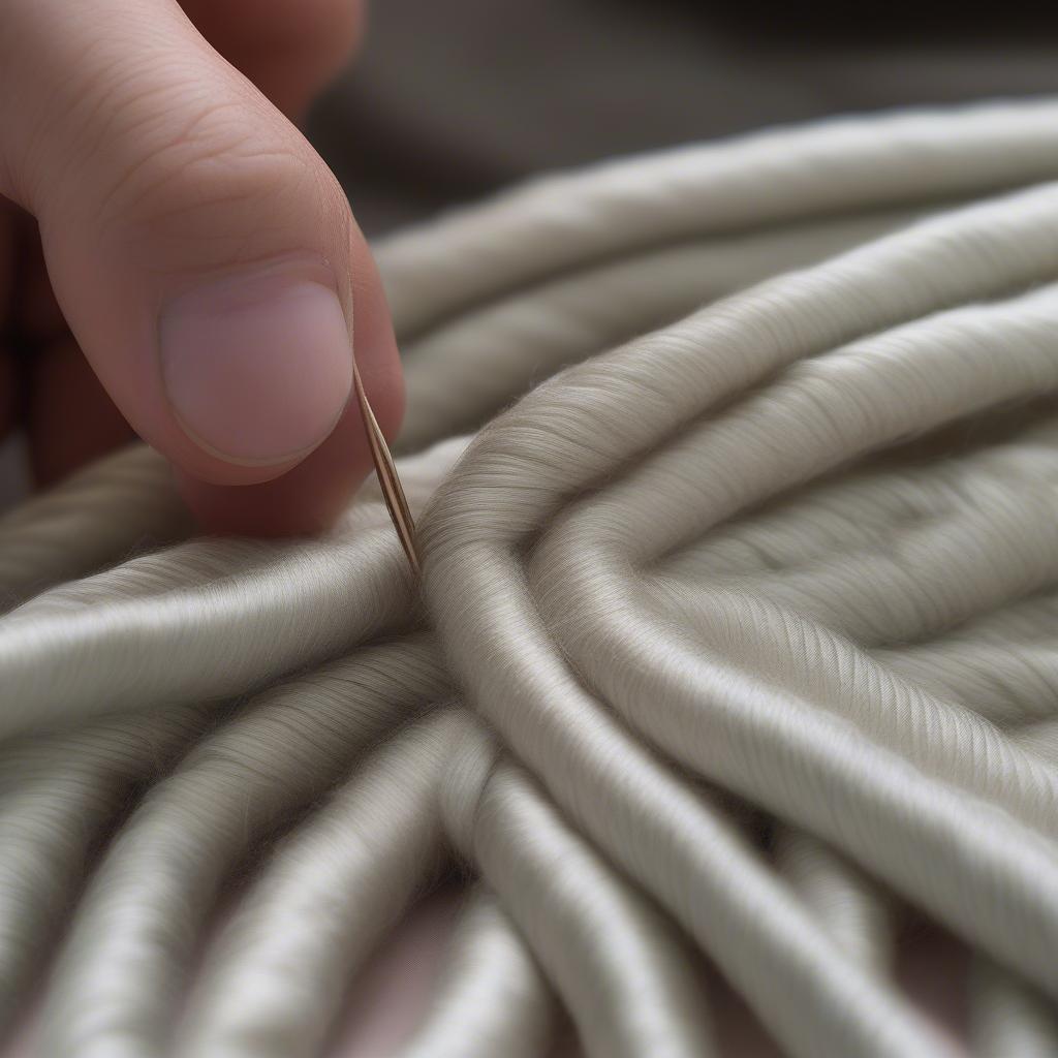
Let me know the depth of the thin needle.
That's 14.1cm.
